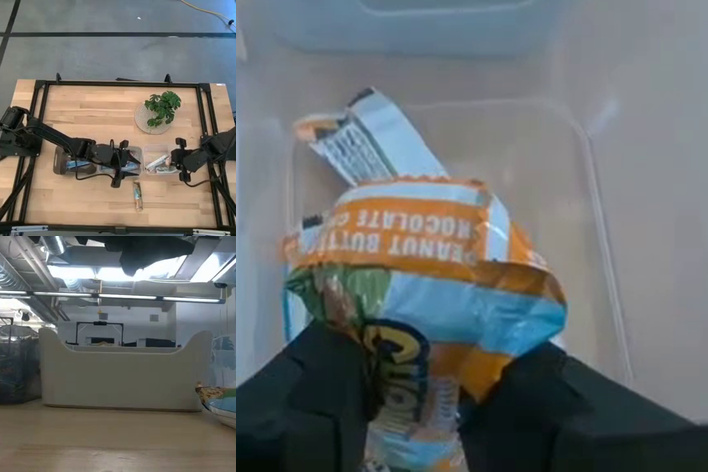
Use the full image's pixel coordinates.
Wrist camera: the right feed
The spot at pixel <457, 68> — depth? 8.7 inches
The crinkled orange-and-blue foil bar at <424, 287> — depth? 2.9 inches
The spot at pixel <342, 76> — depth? 8.4 inches
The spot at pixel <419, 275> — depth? 2.9 inches
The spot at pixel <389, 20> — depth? 7.8 inches
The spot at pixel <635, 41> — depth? 9.5 inches
